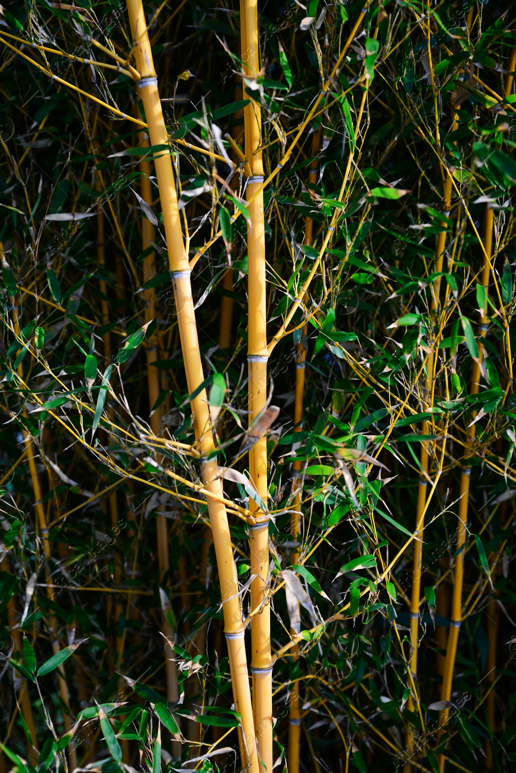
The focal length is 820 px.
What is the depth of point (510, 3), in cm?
142.8
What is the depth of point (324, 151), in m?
1.44
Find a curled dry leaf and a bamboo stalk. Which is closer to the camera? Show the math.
Curled dry leaf: at (259, 427), depth ≈ 94.0 cm
Bamboo stalk: at (198, 379), depth ≈ 107.8 cm
Compare the depths: 94.0 < 107.8
Answer: curled dry leaf
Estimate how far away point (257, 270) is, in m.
1.10
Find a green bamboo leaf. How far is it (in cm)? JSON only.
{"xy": [101, 398], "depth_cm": 105.0}
